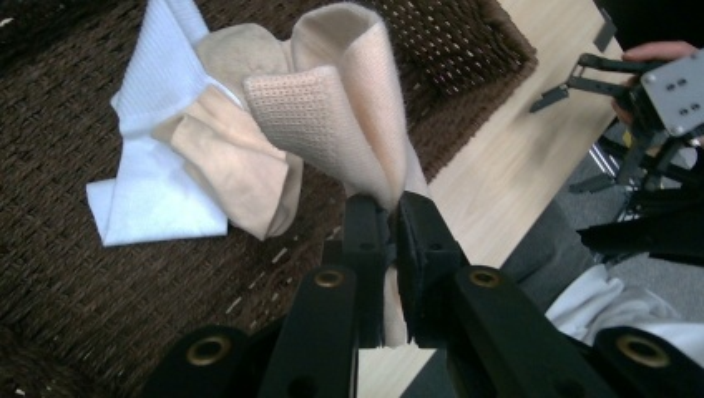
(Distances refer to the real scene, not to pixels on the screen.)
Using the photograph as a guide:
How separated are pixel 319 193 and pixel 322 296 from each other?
25.4cm

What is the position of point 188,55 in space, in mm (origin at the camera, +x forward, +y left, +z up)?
(261, 119, 105)

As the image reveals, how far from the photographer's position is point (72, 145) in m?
0.26

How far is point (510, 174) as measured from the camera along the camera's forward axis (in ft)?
1.32

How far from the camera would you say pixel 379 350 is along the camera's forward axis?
1.123 feet

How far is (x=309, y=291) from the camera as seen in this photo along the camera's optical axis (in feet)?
0.22

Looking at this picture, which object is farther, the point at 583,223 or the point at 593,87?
the point at 583,223

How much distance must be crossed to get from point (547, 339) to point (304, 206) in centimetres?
26.9

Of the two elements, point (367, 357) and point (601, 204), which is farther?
point (601, 204)

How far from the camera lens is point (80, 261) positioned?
0.26 m

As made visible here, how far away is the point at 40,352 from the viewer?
0.24 metres

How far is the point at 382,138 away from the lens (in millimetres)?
107

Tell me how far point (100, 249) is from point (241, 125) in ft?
0.45

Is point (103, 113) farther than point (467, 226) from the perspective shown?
No

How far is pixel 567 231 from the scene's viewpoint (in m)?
0.52

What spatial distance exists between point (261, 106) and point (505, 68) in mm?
252

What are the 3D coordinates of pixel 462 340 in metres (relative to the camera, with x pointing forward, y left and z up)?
(0.073, -0.022, -0.029)

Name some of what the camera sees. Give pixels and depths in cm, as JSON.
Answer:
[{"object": "white cloth", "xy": [150, 199], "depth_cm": 26.2}, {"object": "peach waffle cloth", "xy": [332, 116], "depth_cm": 8.5}, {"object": "smoother peach cloth", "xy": [228, 163], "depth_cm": 24.5}]
